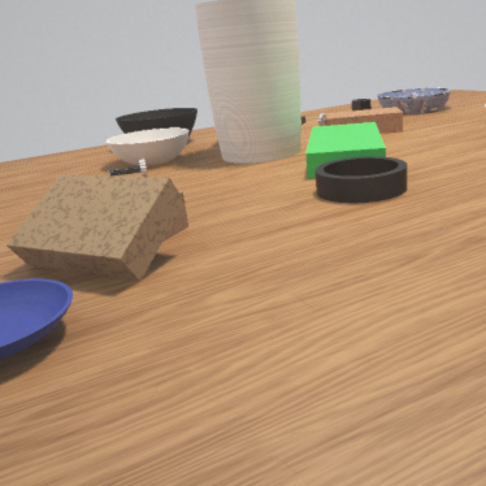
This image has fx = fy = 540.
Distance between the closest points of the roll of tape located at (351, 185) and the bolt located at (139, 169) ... 24.3 centimeters
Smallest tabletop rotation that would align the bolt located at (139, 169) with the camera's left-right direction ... 13 degrees
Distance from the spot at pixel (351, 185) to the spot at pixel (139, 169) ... 31.3 centimeters
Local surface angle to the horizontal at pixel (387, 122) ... 90 degrees
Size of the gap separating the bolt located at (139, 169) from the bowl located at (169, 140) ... 3.6 centimeters
